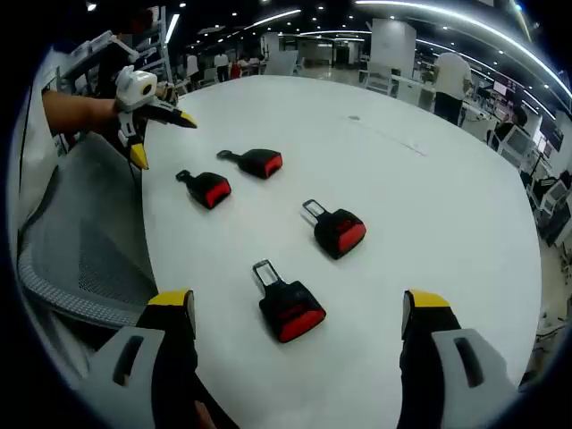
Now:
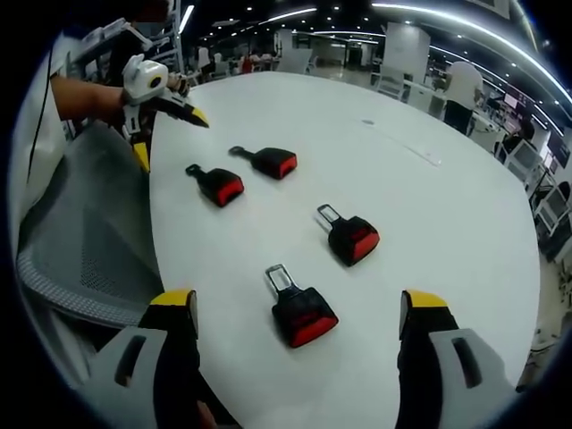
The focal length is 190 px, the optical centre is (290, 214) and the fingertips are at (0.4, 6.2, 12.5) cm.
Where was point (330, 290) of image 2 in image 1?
[316, 284]
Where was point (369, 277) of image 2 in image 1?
[357, 269]
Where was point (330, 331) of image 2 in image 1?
[318, 324]
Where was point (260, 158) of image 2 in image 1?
[246, 160]
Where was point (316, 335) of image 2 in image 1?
[305, 329]
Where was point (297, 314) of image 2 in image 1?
[284, 308]
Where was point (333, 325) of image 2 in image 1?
[322, 319]
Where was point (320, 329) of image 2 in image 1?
[308, 323]
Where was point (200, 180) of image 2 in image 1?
[190, 185]
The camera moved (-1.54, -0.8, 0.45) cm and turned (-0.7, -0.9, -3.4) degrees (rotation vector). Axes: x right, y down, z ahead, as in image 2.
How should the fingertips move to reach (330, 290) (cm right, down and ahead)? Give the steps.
Match in image 1: (316, 284)
Lens distortion: too large to triangulate
Depth by eye ≈ 19.9 cm
Right of the camera ≈ 4.4 cm
Down from the camera ≈ 8.6 cm
Offset = (right, down, depth) − fingertips = (4.4, 8.6, 19.9) − (0.4, 6.2, 12.5) = (4.0, 2.4, 7.4) cm
Between the fingers? no
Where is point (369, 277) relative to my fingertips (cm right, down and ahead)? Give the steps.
Match in image 1: (357, 269)
Lens distortion: too large to triangulate
Depth by eye ≈ 20.8 cm
Right of the camera ≈ 9.6 cm
Down from the camera ≈ 7.7 cm
Offset = (right, down, depth) − fingertips = (9.6, 7.7, 20.8) − (0.4, 6.2, 12.5) = (9.2, 1.5, 8.3) cm
Between the fingers? no
